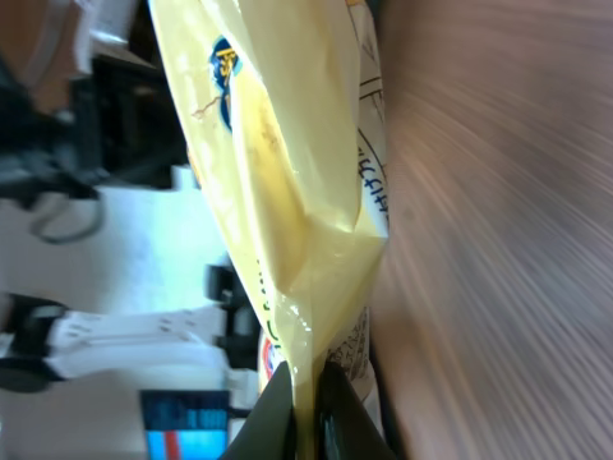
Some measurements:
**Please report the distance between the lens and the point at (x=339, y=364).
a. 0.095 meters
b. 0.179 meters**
a

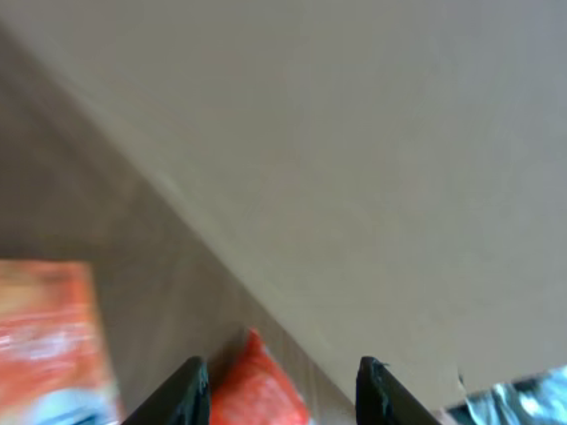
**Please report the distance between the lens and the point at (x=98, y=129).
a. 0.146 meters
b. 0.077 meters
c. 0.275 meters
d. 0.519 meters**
c

